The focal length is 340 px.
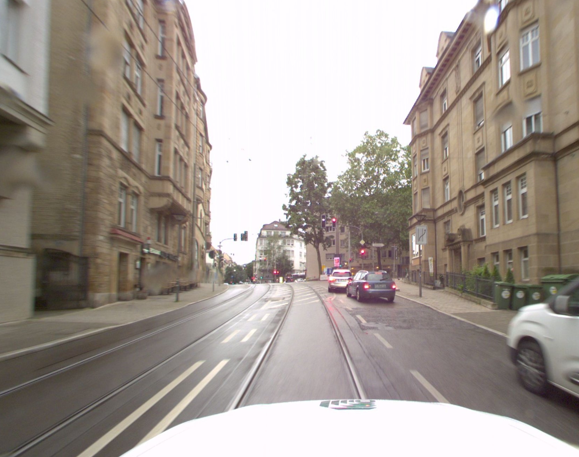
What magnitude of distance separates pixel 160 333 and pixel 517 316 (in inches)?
307

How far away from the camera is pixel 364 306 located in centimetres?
1361

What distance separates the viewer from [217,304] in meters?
16.1

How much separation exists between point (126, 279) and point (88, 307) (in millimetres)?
3367

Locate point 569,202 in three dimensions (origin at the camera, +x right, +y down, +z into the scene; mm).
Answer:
(11122, -1098, 12184)

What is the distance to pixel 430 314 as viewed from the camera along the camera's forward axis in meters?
10.9

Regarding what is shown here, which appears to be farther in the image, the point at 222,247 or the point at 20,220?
the point at 222,247

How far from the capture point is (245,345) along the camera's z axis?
6842 millimetres

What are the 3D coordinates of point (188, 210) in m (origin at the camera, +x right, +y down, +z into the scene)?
(-6.84, -1.11, 25.72)

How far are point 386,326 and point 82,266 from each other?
12310 mm

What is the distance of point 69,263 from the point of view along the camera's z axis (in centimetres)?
1483

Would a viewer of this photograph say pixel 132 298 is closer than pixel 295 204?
Yes

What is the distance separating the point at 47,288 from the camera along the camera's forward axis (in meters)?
14.6

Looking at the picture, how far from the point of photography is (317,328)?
843 cm

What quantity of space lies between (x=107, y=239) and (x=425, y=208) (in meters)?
22.2

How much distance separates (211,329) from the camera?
891cm

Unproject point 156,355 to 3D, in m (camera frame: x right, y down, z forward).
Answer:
(-2.35, 2.28, 6.38)

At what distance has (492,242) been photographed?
15.9 meters

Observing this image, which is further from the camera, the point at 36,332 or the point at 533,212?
the point at 533,212

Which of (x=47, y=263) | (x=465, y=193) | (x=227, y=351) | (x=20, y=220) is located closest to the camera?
(x=227, y=351)

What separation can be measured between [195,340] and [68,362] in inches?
88.1

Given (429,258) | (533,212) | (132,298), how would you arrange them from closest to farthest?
(533,212)
(132,298)
(429,258)

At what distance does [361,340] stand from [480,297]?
352 inches
